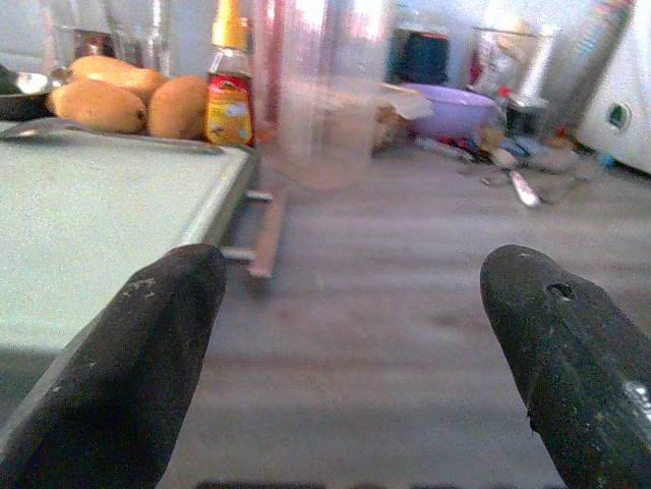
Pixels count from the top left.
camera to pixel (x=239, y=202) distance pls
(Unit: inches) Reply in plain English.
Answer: It's about 11.1 in away.
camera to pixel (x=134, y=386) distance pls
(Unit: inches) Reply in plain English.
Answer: It's about 2.3 in away.
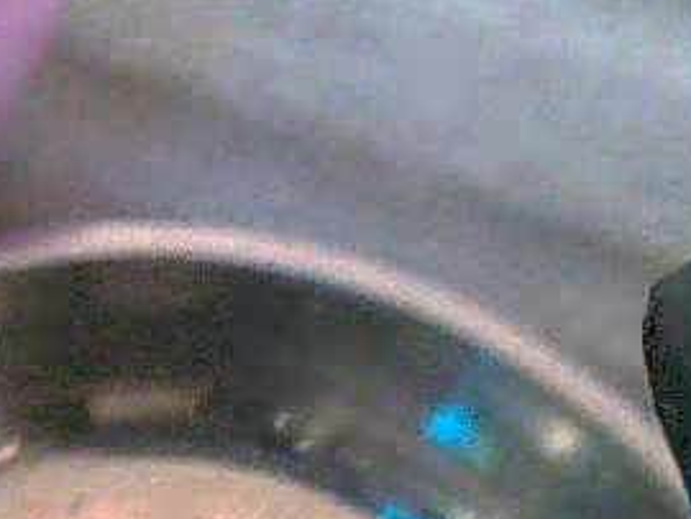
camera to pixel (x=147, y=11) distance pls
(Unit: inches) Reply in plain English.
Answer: It's about 8.0 in away.
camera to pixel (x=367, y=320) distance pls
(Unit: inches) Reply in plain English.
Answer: It's about 5.5 in away.
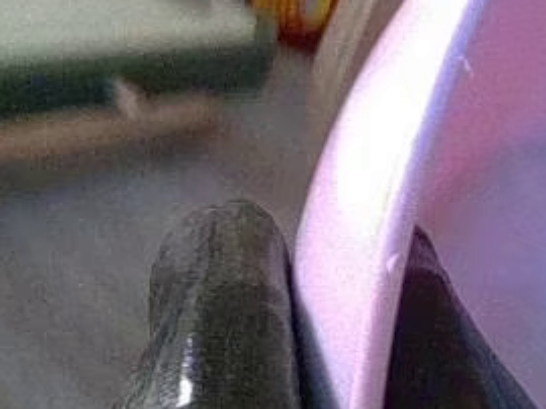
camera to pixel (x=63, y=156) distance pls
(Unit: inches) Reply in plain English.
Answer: It's about 8.9 in away.
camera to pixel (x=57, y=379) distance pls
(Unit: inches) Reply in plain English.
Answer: It's about 6.8 in away.
